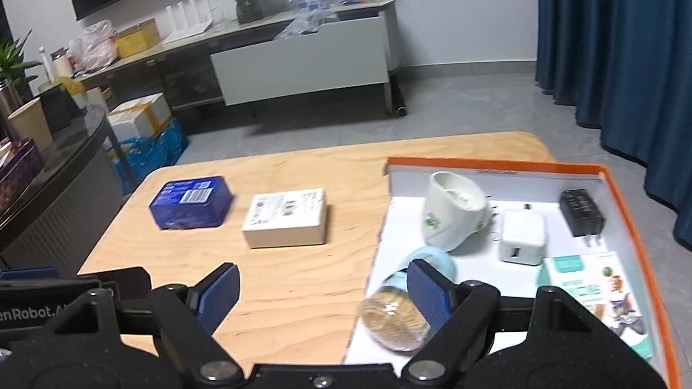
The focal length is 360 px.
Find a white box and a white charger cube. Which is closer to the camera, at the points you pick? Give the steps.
White box: pixel (285, 217), depth ≈ 33.8 cm
White charger cube: pixel (523, 236), depth ≈ 25.4 cm
Compare the depths: 25.4 < 33.8
Closer to the camera: white charger cube
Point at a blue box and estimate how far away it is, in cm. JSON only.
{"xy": [191, 202], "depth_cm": 37.9}
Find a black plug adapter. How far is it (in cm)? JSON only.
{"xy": [580, 213], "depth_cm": 26.5}
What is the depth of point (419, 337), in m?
0.21
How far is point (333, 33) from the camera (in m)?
1.08
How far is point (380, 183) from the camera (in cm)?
39.7
